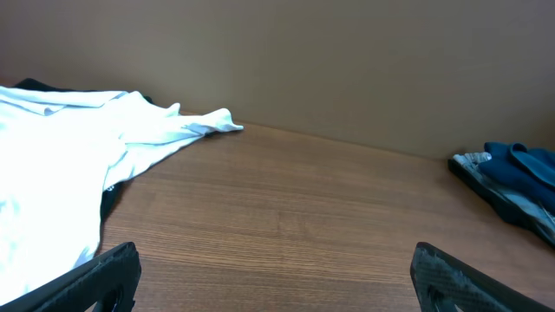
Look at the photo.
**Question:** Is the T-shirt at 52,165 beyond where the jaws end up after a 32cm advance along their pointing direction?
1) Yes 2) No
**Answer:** 2) No

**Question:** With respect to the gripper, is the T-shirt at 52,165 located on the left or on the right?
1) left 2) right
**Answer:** 1) left

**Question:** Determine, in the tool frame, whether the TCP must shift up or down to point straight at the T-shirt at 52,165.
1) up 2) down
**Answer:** 2) down

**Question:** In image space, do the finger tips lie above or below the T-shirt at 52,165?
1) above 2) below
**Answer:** 2) below

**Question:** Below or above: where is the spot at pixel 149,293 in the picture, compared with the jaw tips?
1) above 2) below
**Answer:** 2) below

